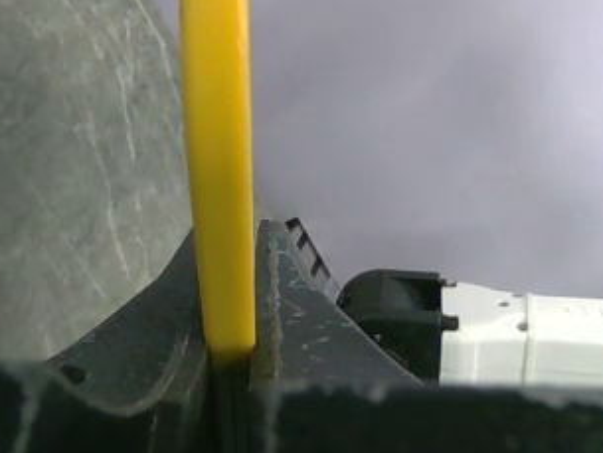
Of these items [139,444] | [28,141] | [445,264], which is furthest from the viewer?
[445,264]

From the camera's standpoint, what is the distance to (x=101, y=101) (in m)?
0.537

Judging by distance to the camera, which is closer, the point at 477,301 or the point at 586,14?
the point at 477,301

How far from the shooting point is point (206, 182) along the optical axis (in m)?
0.076

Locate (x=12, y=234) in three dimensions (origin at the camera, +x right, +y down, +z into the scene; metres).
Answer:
(-0.149, 0.004, 0.398)

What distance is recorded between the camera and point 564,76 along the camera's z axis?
27.80 inches

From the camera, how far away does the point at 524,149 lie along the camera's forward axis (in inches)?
29.00

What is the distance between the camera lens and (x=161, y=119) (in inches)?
24.11

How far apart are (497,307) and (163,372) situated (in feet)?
1.359

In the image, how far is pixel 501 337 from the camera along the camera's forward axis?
1.476 ft

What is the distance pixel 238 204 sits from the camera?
7.8 centimetres

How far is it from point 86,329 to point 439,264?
450mm

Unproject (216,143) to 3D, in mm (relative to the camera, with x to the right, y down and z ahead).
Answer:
(-8, -8, 73)

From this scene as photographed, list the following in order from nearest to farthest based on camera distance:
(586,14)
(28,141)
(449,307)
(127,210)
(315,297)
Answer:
1. (315,297)
2. (28,141)
3. (449,307)
4. (127,210)
5. (586,14)

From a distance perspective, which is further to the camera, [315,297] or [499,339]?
[499,339]

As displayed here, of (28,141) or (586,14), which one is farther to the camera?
(586,14)

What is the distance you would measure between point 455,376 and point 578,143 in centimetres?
36.1

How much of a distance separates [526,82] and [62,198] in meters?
0.453

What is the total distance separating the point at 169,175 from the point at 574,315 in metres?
0.301

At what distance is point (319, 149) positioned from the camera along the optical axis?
2.516ft

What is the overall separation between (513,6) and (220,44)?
67.8 cm

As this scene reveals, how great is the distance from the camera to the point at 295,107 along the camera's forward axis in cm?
75.6

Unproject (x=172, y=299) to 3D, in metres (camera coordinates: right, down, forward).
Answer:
(-0.017, 0.009, 0.101)
